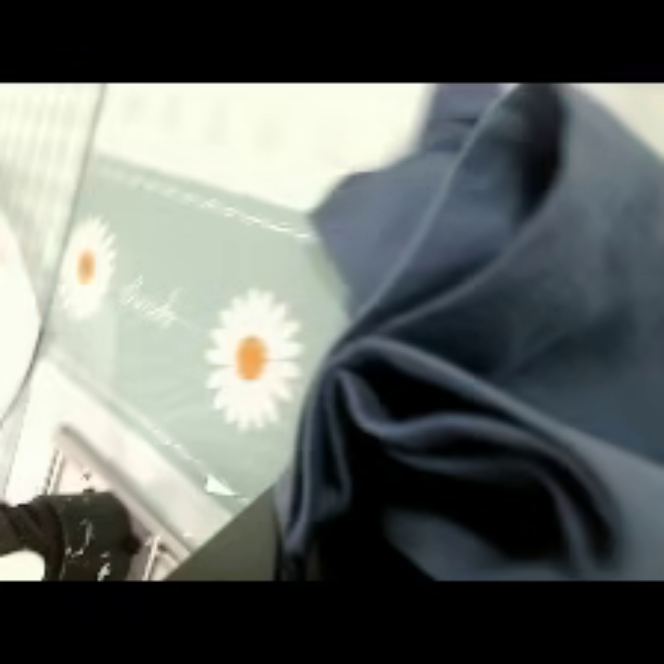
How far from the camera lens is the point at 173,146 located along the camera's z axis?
71.9cm

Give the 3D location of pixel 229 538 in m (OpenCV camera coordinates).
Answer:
(-0.013, 0.038, 0.151)

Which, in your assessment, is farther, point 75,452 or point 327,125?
point 75,452

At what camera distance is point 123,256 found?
0.770m

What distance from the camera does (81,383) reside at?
81.5 cm

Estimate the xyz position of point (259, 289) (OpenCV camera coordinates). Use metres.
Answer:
(-0.026, -0.071, 0.605)

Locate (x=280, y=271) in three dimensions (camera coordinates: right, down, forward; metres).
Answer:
(-0.007, -0.085, 0.589)

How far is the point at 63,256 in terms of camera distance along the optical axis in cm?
87.1

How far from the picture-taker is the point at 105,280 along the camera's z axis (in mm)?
793

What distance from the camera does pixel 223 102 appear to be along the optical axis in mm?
662

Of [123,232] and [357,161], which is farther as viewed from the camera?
[123,232]

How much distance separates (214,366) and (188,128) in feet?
0.839

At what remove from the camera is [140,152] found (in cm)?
76.3

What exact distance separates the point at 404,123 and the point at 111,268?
41.0 centimetres

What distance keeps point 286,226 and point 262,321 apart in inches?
3.34

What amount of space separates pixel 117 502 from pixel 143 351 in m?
0.161

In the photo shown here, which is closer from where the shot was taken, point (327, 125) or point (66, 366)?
point (327, 125)

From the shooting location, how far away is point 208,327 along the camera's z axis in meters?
0.650

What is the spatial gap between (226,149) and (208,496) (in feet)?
1.086

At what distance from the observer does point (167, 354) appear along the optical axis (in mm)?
694
